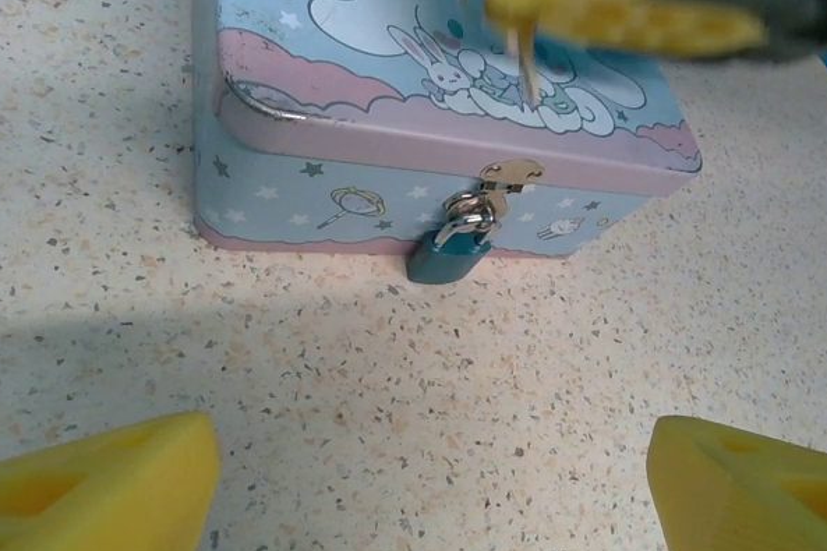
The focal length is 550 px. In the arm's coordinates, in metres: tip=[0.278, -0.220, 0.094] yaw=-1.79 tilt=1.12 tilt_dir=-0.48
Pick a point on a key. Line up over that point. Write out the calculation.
Key: pixel (523, 56)
Going straight down, the gripper lands at: (298, 502)
Offset right in the image: about 0.014 m
Offset up in the image: about 0.087 m
Image right, in the arm's axes = (cos(yaw), sin(yaw)) = (cos(-1.79), sin(-1.79)) = (-0.217, -0.976)
Image up, in the arm's axes = (-sin(yaw), cos(yaw)) = (0.976, -0.217)
Move = offset right * image right + offset up * image up = 0.014 * (-0.217, -0.976) + 0.087 * (0.976, -0.217) = (0.082, -0.033) m
Goal = tip + move = (0.278, -0.220) + (0.082, -0.033) = (0.360, -0.253) m
Distance to move = sqrt(0.082^2 + (-0.033)^2) = 0.088 m
Lined up already (within 0.02 m)? 0.088 >= 0.02, so no
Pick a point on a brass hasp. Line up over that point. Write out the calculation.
Brass hasp: pixel (512, 173)
Going straight down, the gripper lands at: (298, 502)
Offset right in the image: about 0.038 m
Offset up in the image: about 0.088 m
Image right, in the arm's axes = (cos(yaw), sin(yaw)) = (cos(-1.79), sin(-1.79)) = (-0.217, -0.976)
Image up, in the arm's axes = (-sin(yaw), cos(yaw)) = (0.976, -0.217)
Move = offset right * image right + offset up * image up = 0.038 * (-0.217, -0.976) + 0.088 * (0.976, -0.217) = (0.078, -0.056) m
Goal = tip + move = (0.278, -0.220) + (0.078, -0.056) = (0.356, -0.276) m
Distance to move = sqrt(0.078^2 + (-0.056)^2) = 0.096 m
Lined up already (within 0.02 m)? 0.096 >= 0.02, so no
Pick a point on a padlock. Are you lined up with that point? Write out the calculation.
Padlock: pixel (449, 253)
Going straight down, the gripper lands at: (298, 502)
Offset right in the image: about 0.036 m
Offset up in the image: about 0.081 m
Image right, in the arm's axes = (cos(yaw), sin(yaw)) = (cos(-1.79), sin(-1.79)) = (-0.217, -0.976)
Image up, in the arm's axes = (-sin(yaw), cos(yaw)) = (0.976, -0.217)
Move = offset right * image right + offset up * image up = 0.036 * (-0.217, -0.976) + 0.081 * (0.976, -0.217) = (0.071, -0.053) m
Goal = tip + move = (0.278, -0.220) + (0.071, -0.053) = (0.349, -0.273) m
Distance to move = sqrt(0.071^2 + (-0.053)^2) = 0.089 m
Lined up (within 0.02 m)? 0.089 >= 0.02, so no
